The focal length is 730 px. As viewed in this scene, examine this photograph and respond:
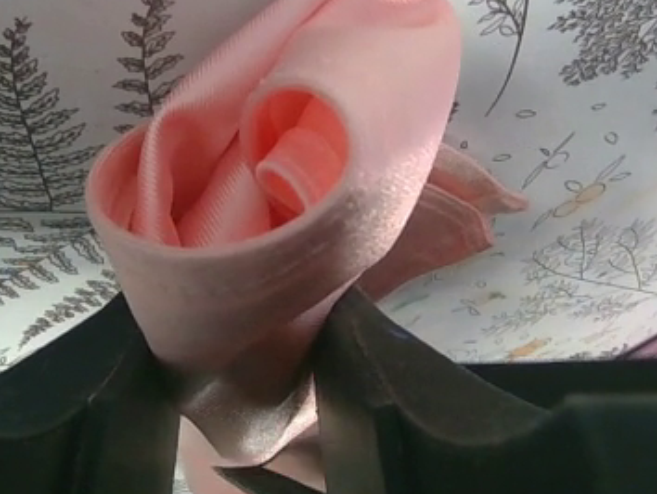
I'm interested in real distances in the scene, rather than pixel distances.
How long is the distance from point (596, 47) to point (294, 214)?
0.084m

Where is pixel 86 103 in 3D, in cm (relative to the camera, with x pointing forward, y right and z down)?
(11.0, -3.8, -2.2)

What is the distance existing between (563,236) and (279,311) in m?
0.155

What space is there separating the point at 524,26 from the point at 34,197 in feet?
0.310

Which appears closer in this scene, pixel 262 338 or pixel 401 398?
pixel 401 398

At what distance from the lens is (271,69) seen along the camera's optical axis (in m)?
0.101

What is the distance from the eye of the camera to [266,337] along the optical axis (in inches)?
4.24

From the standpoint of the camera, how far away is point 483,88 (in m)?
0.148

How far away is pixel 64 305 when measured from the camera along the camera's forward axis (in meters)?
0.159

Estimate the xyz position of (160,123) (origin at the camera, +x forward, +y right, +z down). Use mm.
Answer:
(98, -23, -17)

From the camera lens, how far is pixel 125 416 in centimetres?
7.8

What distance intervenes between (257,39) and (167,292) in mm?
38

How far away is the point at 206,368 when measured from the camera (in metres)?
0.110

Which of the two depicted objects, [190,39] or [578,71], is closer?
[190,39]

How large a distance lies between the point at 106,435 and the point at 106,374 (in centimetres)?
1.7

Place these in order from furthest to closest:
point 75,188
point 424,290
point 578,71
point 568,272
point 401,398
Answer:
point 568,272
point 424,290
point 578,71
point 75,188
point 401,398

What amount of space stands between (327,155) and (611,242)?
182mm

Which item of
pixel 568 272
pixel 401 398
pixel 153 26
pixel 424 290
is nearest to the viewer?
pixel 401 398

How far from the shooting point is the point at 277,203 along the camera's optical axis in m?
0.104

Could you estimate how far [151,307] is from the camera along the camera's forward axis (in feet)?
0.319

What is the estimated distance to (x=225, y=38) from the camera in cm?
11.0

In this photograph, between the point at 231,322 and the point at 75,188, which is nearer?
the point at 231,322

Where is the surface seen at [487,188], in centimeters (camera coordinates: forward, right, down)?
(17.5, 3.7, -1.4)
